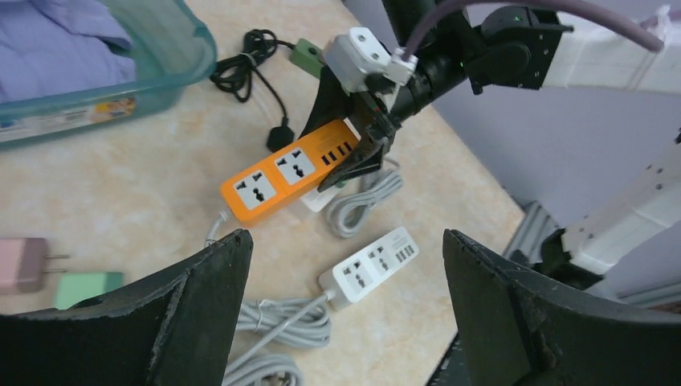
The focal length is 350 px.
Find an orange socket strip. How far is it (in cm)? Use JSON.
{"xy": [289, 173], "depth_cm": 36.9}
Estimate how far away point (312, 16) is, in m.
0.75
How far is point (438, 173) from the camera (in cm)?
68.4
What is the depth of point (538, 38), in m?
0.30
